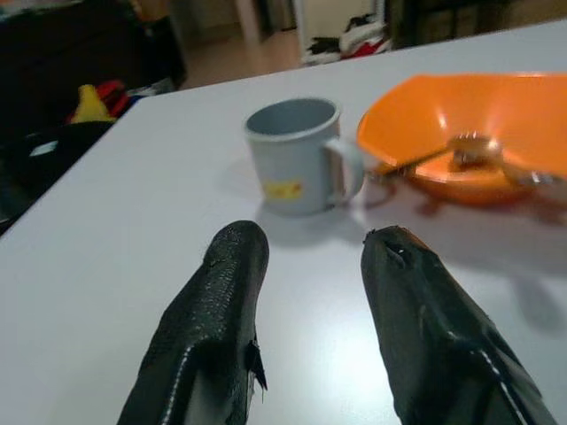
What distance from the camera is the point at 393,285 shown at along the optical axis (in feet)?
0.251

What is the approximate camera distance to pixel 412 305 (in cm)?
6.8

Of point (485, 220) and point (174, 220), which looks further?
point (174, 220)

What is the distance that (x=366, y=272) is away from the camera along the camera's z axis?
10.0 centimetres

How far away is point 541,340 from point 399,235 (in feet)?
0.594

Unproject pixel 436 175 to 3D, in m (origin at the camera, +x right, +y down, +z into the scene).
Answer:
(0.105, -0.026, 0.252)

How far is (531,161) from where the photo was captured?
0.295 metres

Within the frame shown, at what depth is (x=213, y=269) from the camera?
2.88 inches

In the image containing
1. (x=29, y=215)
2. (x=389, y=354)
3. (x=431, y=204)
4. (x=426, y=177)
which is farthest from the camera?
(x=29, y=215)

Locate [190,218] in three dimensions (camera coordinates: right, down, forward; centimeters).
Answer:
(-9.4, 0.6, 35.4)

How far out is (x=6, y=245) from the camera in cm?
38.5

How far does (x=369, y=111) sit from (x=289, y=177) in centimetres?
10.7

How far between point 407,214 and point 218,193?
0.624 feet

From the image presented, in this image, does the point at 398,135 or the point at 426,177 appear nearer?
the point at 426,177

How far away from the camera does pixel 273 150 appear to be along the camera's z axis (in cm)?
28.0

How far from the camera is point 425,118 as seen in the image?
1.148 ft

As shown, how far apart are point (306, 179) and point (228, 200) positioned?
10.5 cm

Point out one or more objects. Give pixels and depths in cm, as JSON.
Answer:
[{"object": "mug", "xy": [296, 152], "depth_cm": 27.6}]
